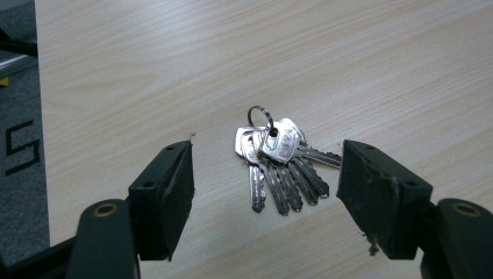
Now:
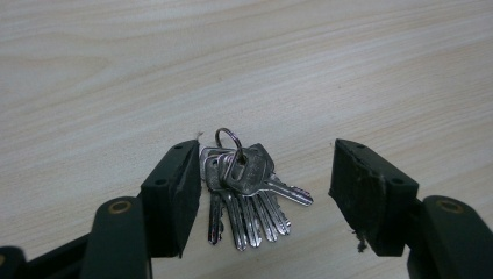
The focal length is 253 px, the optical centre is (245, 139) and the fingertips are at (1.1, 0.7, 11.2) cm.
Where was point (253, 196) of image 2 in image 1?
[289, 162]
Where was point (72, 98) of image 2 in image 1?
[129, 108]
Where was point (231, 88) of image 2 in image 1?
[257, 81]
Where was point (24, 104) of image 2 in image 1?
[94, 118]
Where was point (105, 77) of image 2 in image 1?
[153, 89]
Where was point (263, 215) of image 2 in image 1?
[301, 180]
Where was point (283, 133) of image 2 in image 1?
[308, 109]
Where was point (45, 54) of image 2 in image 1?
[108, 80]
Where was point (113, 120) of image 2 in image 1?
[162, 120]
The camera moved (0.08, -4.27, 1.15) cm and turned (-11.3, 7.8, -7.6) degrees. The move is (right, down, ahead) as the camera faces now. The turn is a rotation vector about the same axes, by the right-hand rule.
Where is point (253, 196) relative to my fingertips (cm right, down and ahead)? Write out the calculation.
Same point in image 1: (289, 162)
Lens distortion: small
Without the rotation = (289, 162) rotated by (11.3, -7.8, 7.6) degrees = (254, 115)
Disparity in y = 115 - 196 = -81 px
Pixels from centre = 115 - 139 = -24 px
Depth = (focal length × move down - pixels from centre × move ahead) / disparity = (253 × (-4.27) - (-24) × 1.15) / (-81) = (-1080.31 - (-27.6)) / (-81) = -1052.71 / (-81) = 13.0 cm
Right of the camera = (x - centre x) × depth / focal length = (253 - 245) × 13.0 / 253 = 0.4 cm
Down from the camera = (y - centre y) × depth / focal length = (196 - 139) × 13.0 / 253 = 2.9 cm
Offset = (right, down, depth) - fingertips = (0.4, 2.9, 13.0) - (1.1, 0.7, 11.2) = (-0.7, 2.2, 1.8) cm
If I closed now, would that point be between the fingertips? no
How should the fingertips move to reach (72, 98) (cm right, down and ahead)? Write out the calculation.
Same point in image 1: (129, 108)
Lens distortion: small
Without the rotation = (129, 108) rotated by (11.3, -7.8, 7.6) degrees = (86, 31)
Disparity in y = 31 - 98 = -67 px
Pixels from centre = 31 - 139 = -108 px
Depth = (focal length × move down - pixels from centre × move ahead) / disparity = (253 × (-4.27) - (-108) × 1.15) / (-67) = (-1080.31 - (-124.2)) / (-67) = -956.11 / (-67) = 14.3 cm
Right of the camera = (x - centre x) × depth / focal length = (72 - 245) × 14.3 / 253 = -9.8 cm
Down from the camera = (y - centre y) × depth / focal length = (98 - 139) × 14.3 / 253 = -2.3 cm
Offset = (right, down, depth) - fingertips = (-9.8, -2.3, 14.3) - (1.1, 0.7, 11.2) = (-10.9, -3.0, 3.1) cm
If I closed now, would that point be between the fingertips? no
